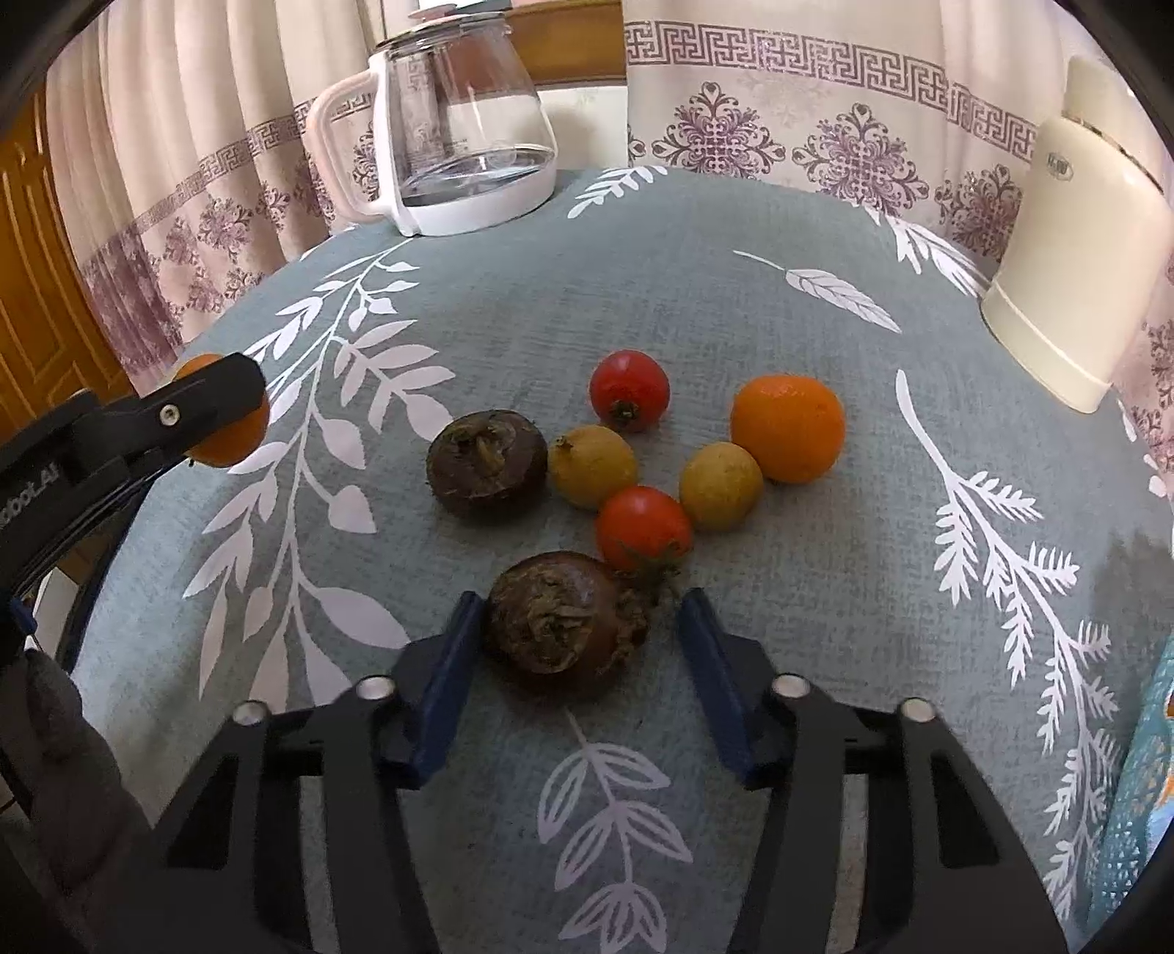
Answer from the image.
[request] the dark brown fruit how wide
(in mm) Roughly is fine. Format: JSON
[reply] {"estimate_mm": 39}
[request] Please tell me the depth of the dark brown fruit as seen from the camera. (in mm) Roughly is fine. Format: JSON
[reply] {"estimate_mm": 102}
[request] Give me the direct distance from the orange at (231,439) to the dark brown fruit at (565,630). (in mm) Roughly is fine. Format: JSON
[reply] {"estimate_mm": 111}
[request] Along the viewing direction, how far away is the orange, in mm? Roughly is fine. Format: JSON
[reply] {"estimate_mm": 104}
